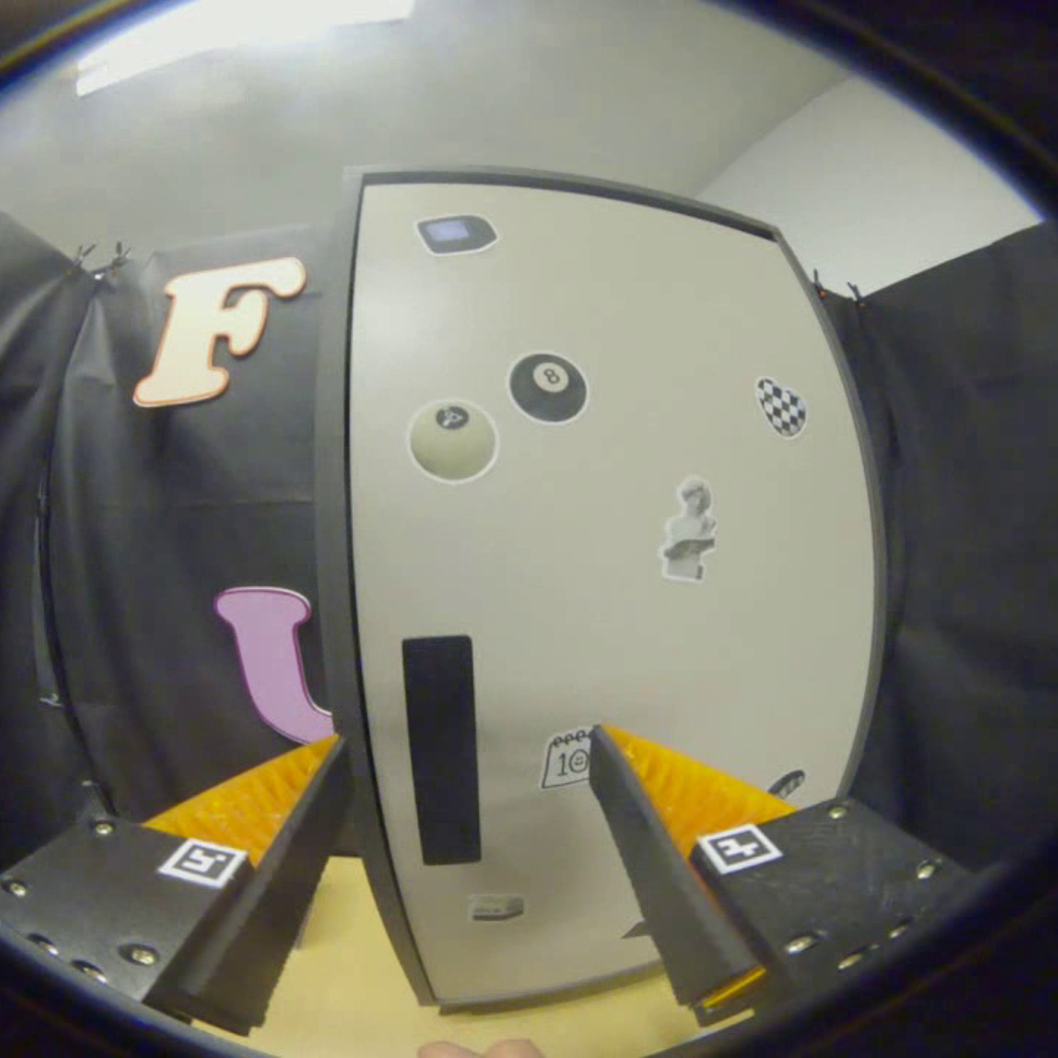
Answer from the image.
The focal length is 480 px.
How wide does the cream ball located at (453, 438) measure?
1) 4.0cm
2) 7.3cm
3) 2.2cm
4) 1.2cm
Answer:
1
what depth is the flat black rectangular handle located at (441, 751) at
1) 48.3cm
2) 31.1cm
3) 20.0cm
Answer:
3
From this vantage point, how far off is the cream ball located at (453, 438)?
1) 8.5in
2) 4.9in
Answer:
1
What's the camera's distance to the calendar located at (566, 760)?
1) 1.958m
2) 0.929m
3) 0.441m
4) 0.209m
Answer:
4
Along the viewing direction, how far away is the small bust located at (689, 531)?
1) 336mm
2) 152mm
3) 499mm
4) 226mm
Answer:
4
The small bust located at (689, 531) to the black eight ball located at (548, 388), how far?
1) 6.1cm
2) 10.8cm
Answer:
2
